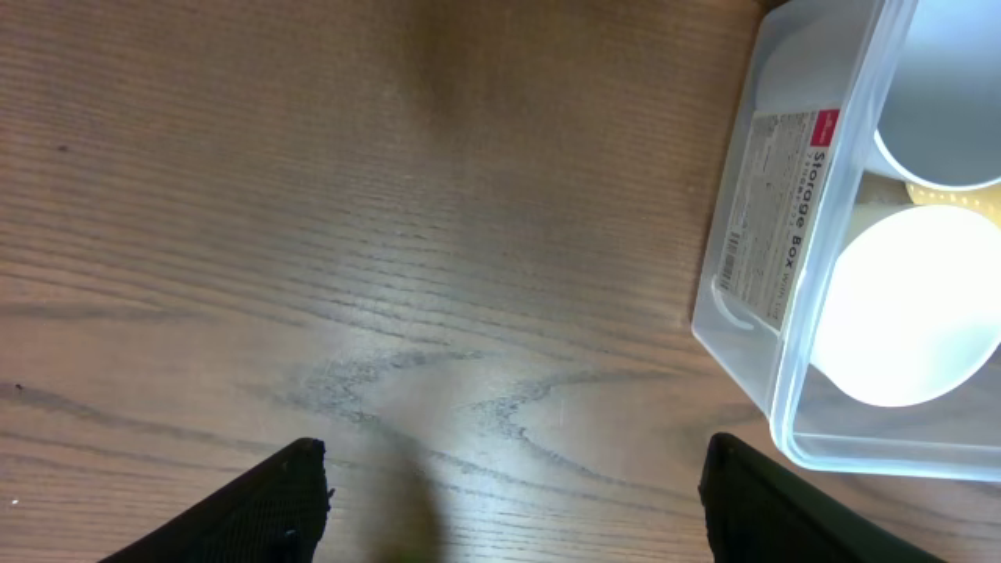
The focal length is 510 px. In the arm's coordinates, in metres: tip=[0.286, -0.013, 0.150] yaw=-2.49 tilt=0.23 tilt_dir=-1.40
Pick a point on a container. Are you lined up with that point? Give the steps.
Container: at (829, 47)
Going straight down, the gripper lands at: (466, 268)
Offset right in the picture ≈ 0.133 m
Offset up in the picture ≈ 0.096 m
Picture right, in the arm's axes = (cos(yaw), sin(yaw)) = (cos(-2.49), sin(-2.49)) = (-0.795, -0.606)
Picture up, in the arm's axes = (-sin(yaw), cos(yaw)) = (0.606, -0.795)
Move = offset right × picture right + offset up × picture up = 0.133 × (-0.795, -0.606) + 0.096 × (0.606, -0.795) = (-0.048, -0.157) m
Goal = tip + move = (0.286, -0.013) + (-0.048, -0.157) = (0.238, -0.170) m
Distance to move = √((-0.048)² + (-0.157)²) = 0.164 m
Lined up (within 0.02 m)? 0.164 ≥ 0.02, so no
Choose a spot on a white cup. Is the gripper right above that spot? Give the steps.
White cup: at (909, 330)
Going straight down, the gripper lands at: (466, 268)
Offset right in the picture ≈ 0.158 m
Offset up in the picture ≈ -0.004 m
Picture right, in the arm's axes = (cos(yaw), sin(yaw)) = (cos(-2.49), sin(-2.49)) = (-0.795, -0.606)
Picture up, in the arm's axes = (-sin(yaw), cos(yaw)) = (0.606, -0.795)
Move = offset right × picture right + offset up × picture up = 0.158 × (-0.795, -0.606) + (-0.004) × (0.606, -0.795) = (-0.128, -0.093) m
Goal = tip + move = (0.286, -0.013) + (-0.128, -0.093) = (0.158, -0.106) m
Distance to move = √((-0.128)² + (-0.093)²) = 0.158 m
Lined up (within 0.02 m)? 0.158 ≥ 0.02, so no
